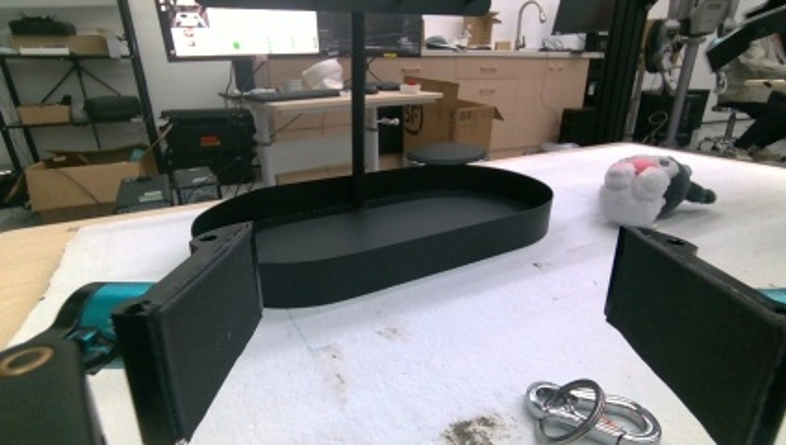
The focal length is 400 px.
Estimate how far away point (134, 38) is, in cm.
225.2
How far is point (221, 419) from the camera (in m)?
0.165
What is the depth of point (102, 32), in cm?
234.6
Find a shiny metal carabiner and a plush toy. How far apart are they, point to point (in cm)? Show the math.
Shiny metal carabiner: at (564, 408), depth ≈ 16.0 cm
Plush toy: at (647, 184), depth ≈ 32.3 cm
Gap in the image plane ≈ 17.3 cm
Depth gap = 32.3 − 16.0 = 16.3 cm
Total distance = √(gap in the image plane² + depth gap²) = √(17.3² + 16.3²) = 23.8 cm
